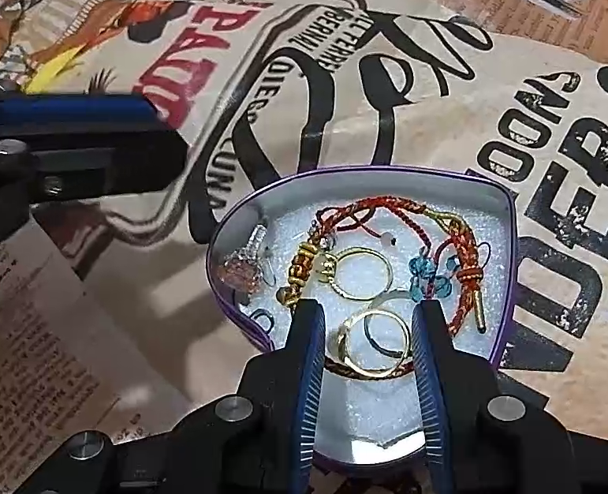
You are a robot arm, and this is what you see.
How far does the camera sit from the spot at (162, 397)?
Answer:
16.6 centimeters
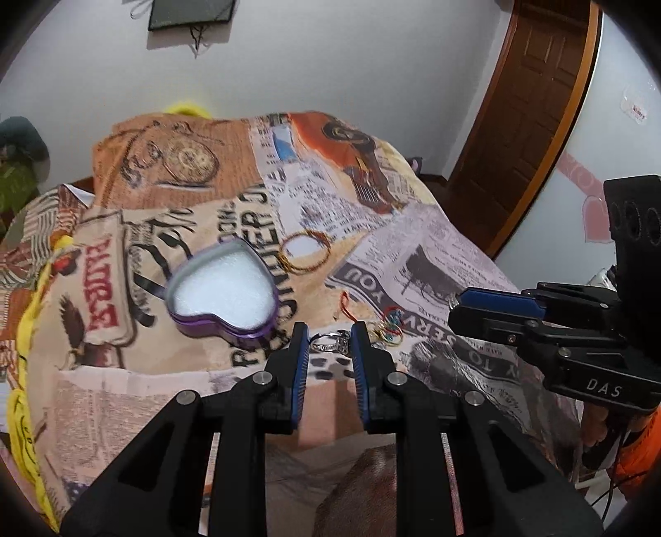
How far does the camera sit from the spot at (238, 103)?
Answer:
106.1 centimeters
